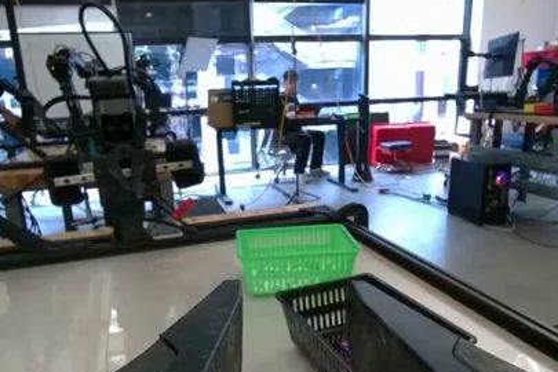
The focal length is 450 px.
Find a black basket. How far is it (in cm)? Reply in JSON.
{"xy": [256, 109], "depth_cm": 384.1}
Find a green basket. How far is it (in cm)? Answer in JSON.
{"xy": [299, 255], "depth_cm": 53.9}
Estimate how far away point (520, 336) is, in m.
0.443
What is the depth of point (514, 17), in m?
3.751
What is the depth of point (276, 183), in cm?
440.5
